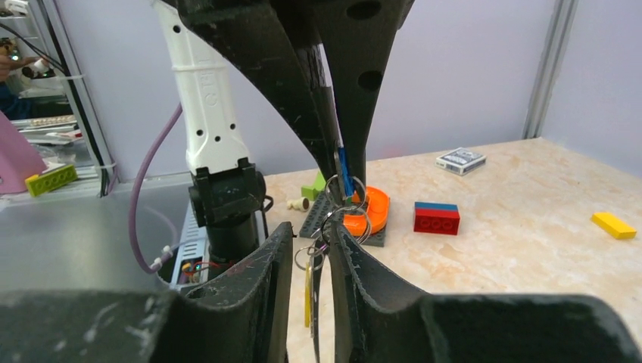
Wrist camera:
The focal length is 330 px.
Q1. By the rule that equal-sized things look smaller with distance, which of two equal-sized objects at these positions would seem largest, the blue key at pixel (344, 171) or the red-and-blue brick at pixel (437, 218)?
A1. the blue key

Q2. If the red-and-blue brick at pixel (437, 218) were shoved to the left across the picture, would it head toward the middle or the edge?
A2. the middle

